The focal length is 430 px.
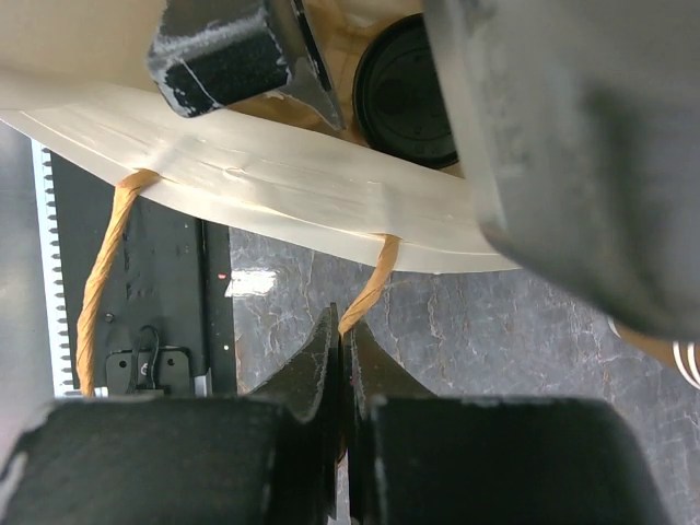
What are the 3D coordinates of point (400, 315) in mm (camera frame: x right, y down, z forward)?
(48, 47, 389)

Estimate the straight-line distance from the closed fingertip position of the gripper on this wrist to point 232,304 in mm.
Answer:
251

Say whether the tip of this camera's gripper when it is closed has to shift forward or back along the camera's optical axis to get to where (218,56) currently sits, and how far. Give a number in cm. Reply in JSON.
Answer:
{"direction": "back", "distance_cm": 8.2}

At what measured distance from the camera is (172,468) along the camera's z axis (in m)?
0.031

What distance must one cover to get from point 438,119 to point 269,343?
238 mm

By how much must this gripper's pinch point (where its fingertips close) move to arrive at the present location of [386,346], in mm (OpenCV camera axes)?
(37, 55, 242)

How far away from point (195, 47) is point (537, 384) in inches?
16.79

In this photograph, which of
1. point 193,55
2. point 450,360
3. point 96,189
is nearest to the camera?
point 193,55

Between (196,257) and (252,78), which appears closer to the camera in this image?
(252,78)

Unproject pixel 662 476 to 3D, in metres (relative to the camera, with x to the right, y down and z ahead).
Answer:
(0.320, 0.217, 0.431)

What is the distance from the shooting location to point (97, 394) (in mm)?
367

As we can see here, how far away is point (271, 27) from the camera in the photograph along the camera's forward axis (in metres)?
0.065

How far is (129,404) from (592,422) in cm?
3.7

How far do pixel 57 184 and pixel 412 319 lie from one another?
0.323 metres

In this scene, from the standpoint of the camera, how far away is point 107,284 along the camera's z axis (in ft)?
1.185

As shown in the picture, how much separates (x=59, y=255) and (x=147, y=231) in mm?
76

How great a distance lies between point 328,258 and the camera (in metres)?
0.378

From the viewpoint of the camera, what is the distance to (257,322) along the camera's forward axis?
37.8cm

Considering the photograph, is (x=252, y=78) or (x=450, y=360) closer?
(x=252, y=78)

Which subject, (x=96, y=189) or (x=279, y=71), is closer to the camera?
(x=279, y=71)

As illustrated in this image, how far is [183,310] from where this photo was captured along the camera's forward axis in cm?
37.0

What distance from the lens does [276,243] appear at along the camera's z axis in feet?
1.223

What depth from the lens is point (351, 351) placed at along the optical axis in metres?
0.108

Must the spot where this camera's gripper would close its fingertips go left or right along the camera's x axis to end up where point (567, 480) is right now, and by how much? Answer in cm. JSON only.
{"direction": "right", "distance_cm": 1.8}

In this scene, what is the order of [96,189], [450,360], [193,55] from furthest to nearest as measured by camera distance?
[450,360]
[96,189]
[193,55]

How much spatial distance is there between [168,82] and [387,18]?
0.277 metres

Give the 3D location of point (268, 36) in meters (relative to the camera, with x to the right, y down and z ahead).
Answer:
(-0.012, -0.035, 0.066)
